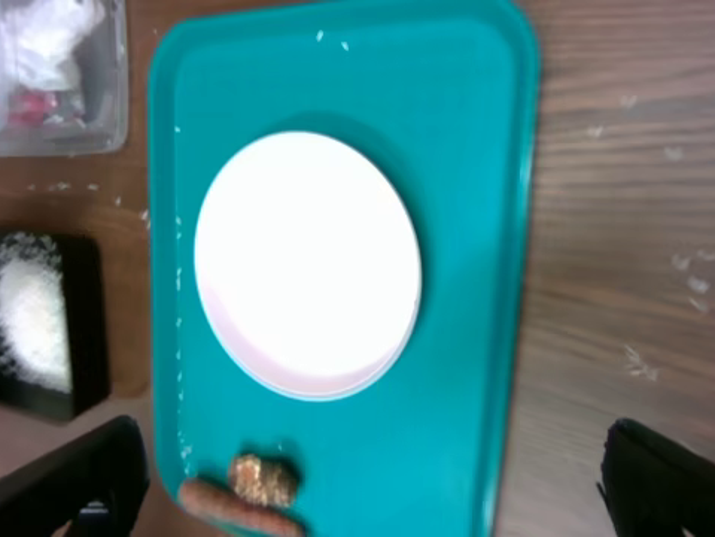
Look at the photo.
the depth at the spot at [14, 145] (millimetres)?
~510mm.
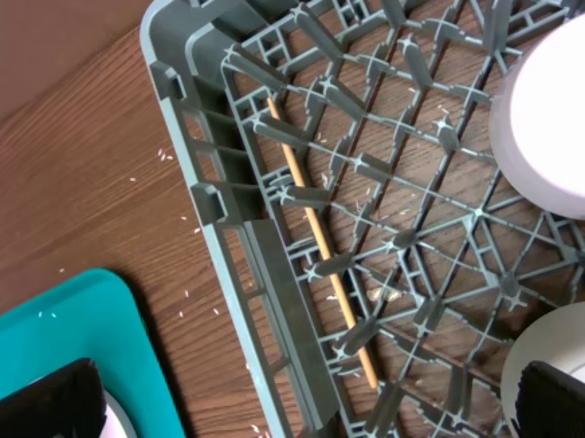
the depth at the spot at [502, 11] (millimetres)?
~253mm.
